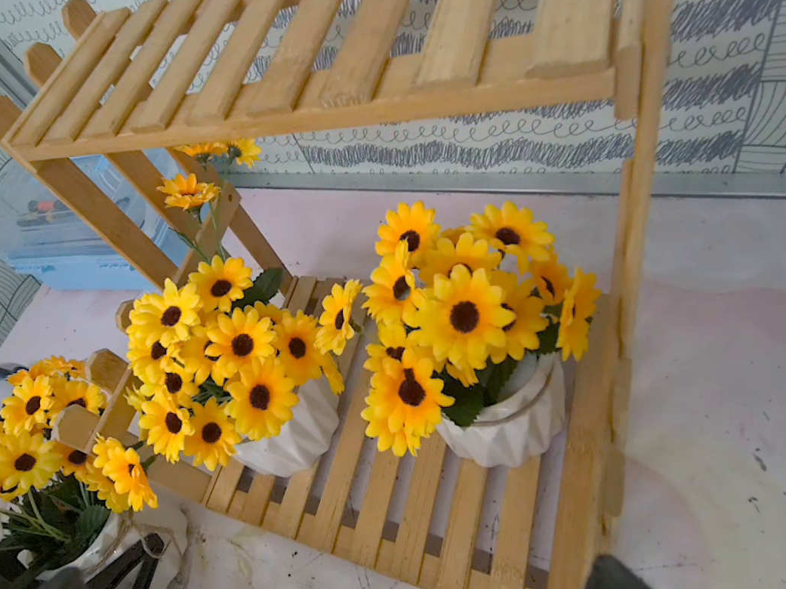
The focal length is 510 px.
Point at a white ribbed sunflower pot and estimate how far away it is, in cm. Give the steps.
Position in the image: (293, 451)
Opposite edges: (258, 471), (336, 398)
Size in the image = sqrt((336 - 258)^2 + (471 - 398)^2) = 107 px
Actual size ≈ 7.6 cm
Distance = focal length * actual size / size in the image = 510 * 7.6 / 107 = 36.2 cm
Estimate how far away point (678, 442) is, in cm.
31.8
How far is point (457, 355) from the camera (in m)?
0.196
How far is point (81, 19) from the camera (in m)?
0.294
